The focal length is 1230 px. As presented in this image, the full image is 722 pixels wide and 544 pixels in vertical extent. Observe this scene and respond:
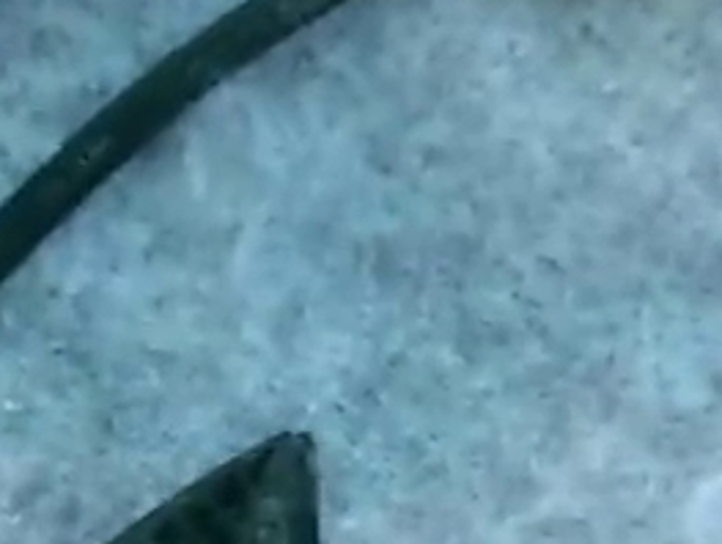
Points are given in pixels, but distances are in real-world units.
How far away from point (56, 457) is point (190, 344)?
0.058 ft

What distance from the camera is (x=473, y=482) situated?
12.8 centimetres

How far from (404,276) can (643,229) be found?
0.025 metres

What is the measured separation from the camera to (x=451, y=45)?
12.3cm

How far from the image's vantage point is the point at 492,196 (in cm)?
12.4

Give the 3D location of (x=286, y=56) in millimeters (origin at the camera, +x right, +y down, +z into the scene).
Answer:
(-7, -22, 124)

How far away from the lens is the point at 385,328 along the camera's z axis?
0.412ft

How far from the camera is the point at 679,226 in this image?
123 millimetres

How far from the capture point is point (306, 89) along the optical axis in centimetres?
12.4

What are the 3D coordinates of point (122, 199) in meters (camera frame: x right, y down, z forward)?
(-0.024, -0.007, 0.125)

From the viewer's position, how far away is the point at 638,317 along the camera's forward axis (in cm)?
12.5

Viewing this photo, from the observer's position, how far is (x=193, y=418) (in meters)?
0.127

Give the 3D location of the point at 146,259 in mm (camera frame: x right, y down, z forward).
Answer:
(-21, -1, 125)

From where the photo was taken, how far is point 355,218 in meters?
0.124

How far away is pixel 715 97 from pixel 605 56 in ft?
0.039

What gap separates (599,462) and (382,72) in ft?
0.150

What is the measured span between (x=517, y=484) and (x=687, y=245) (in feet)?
0.099
